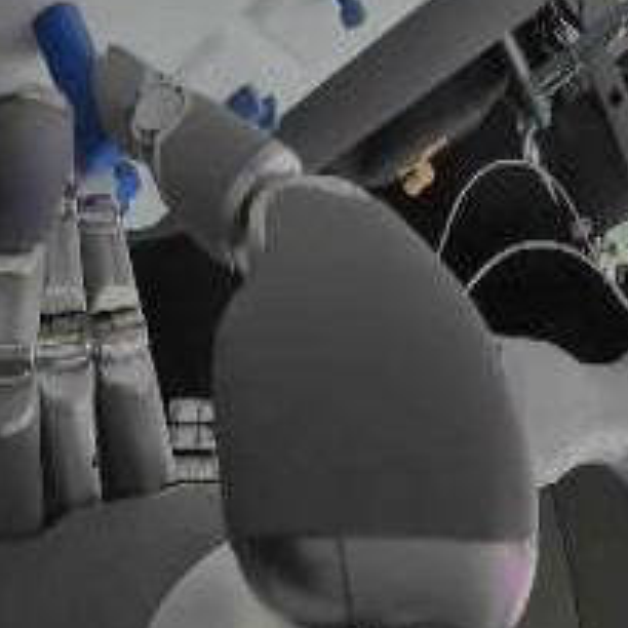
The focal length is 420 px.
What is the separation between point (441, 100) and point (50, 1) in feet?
4.720

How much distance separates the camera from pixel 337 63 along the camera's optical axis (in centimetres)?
30.7

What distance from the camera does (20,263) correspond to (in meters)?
0.066

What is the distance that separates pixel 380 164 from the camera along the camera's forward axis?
4.785 feet

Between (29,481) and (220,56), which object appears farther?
(220,56)

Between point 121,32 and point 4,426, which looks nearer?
point 4,426

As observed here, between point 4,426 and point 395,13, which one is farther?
point 395,13

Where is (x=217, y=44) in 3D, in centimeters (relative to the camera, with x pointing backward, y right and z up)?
(-18.8, -4.4, 10.9)

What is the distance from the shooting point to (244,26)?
0.187 m

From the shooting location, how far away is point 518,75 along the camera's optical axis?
108.7cm

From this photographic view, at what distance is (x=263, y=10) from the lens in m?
0.182

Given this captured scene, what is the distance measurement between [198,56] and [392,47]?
246 millimetres

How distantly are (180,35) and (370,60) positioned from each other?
24.6cm

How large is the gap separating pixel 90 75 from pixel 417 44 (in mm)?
382

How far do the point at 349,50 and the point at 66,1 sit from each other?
23.7 cm

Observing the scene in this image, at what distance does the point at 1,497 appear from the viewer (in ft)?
0.223

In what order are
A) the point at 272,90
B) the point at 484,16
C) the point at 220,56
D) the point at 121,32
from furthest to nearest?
the point at 484,16
the point at 272,90
the point at 220,56
the point at 121,32

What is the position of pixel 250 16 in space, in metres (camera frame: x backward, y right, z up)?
(-0.184, -0.025, 0.117)

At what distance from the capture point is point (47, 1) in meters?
0.099

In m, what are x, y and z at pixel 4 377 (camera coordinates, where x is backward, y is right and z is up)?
(-0.068, -0.061, -0.012)

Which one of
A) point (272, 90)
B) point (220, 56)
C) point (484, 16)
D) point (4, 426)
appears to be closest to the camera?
point (4, 426)

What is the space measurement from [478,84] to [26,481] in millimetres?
1523

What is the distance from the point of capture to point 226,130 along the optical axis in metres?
0.081
